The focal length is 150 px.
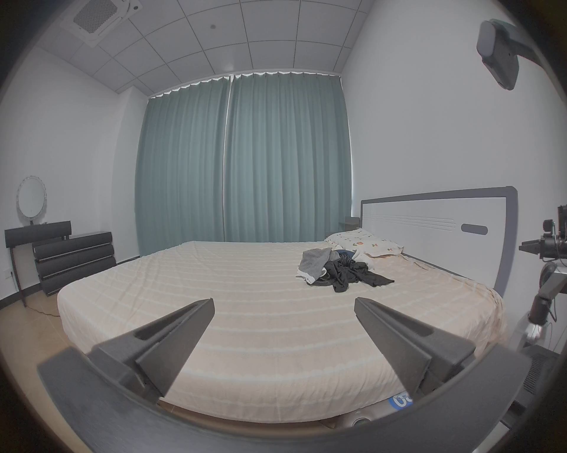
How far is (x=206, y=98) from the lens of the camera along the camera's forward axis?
68.87 inches

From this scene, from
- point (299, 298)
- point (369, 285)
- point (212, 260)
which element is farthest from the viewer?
point (212, 260)

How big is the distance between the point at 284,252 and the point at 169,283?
84.7 cm

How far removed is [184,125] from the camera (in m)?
1.791

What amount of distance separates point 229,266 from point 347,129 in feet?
7.290

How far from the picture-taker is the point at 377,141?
124.4cm

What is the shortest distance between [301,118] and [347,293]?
2.150m

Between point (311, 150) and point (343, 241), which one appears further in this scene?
point (311, 150)

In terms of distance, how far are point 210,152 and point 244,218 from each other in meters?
1.031

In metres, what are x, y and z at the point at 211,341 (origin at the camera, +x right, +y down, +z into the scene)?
(-0.189, 0.306, 0.324)

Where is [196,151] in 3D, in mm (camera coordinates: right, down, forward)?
(-1208, -1053, 1844)

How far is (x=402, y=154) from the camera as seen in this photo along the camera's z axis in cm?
92.1

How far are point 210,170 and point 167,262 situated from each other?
4.680 feet

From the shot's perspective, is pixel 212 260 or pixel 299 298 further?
pixel 212 260

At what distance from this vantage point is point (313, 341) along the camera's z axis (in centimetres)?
34.1

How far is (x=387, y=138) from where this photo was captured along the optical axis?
1071 millimetres

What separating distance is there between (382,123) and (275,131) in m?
1.302

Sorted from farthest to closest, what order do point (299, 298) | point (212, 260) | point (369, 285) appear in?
point (212, 260)
point (369, 285)
point (299, 298)

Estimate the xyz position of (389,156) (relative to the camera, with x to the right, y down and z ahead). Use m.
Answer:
(0.925, -0.604, 1.096)

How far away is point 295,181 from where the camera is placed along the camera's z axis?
191.7 centimetres

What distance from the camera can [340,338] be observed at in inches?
13.45

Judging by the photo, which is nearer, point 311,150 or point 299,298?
point 299,298

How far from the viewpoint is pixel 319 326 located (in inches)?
15.72
